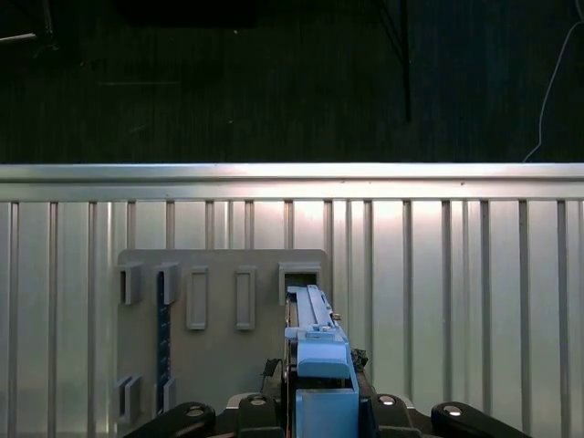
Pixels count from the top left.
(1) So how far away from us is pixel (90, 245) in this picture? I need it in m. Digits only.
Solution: 0.36
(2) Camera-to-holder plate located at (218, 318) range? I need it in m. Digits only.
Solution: 0.35
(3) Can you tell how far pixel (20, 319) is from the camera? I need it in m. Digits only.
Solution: 0.36
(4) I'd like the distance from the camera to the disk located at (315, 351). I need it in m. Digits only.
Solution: 0.13
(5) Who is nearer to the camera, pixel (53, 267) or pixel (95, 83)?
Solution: pixel (53, 267)
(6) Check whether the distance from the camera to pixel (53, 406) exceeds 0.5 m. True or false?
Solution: False
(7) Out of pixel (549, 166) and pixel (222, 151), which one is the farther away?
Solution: pixel (222, 151)
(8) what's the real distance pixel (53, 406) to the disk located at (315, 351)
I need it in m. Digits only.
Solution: 0.36
